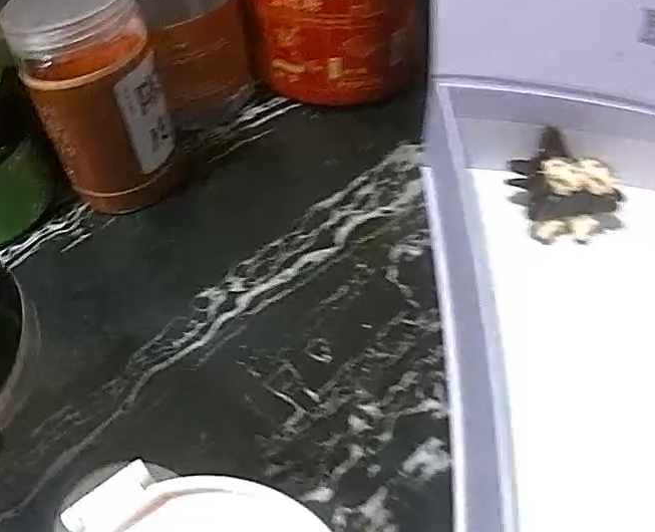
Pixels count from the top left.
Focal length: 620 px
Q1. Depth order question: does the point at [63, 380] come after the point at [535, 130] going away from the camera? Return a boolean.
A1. False

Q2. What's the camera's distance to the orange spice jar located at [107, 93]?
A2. Approx. 25.4 centimetres.

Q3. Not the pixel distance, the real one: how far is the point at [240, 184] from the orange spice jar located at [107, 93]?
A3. Approx. 9.3 centimetres.

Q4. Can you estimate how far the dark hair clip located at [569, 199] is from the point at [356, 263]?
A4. Approx. 11.0 centimetres.

